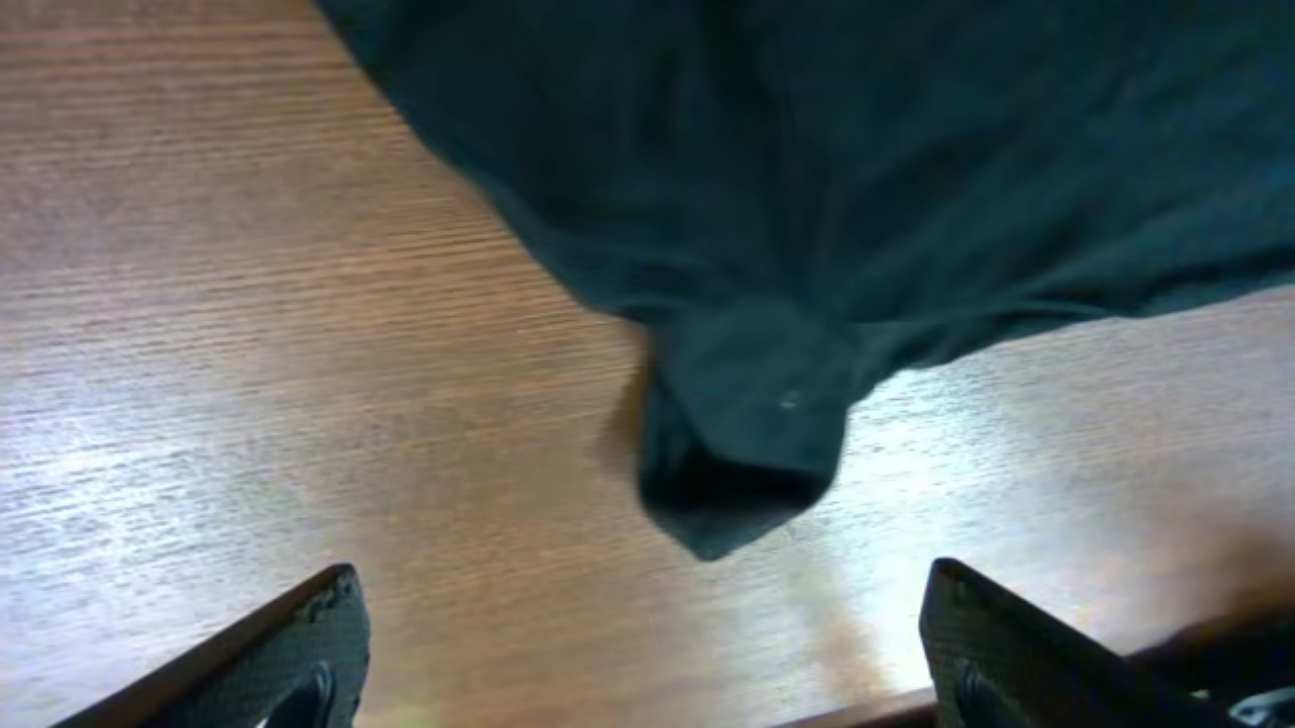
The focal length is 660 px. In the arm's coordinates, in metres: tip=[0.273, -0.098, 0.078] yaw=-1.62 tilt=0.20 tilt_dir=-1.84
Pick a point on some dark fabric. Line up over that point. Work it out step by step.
Dark fabric: pixel (852, 185)
Spot straight below the gripper: (578, 333)
Gap right in the picture: about 0.072 m
Gap up in the picture: about 0.036 m
Picture right, in the arm's axes = (cos(yaw), sin(yaw)) = (cos(-1.62), sin(-1.62)) = (-0.049, -0.999)
Picture up, in the arm's axes = (-sin(yaw), cos(yaw)) = (0.999, -0.049)
Move = gap right * picture right + gap up * picture up = 0.072 * (-0.049, -0.999) + 0.036 * (0.999, -0.049) = (0.032, -0.074) m
Goal = tip + move = (0.273, -0.098) + (0.032, -0.074) = (0.305, -0.172) m
Length of the move = sqrt(0.032^2 + (-0.074)^2) = 0.081 m
Lined up already (within 0.02 m)? 0.081 >= 0.02, so no
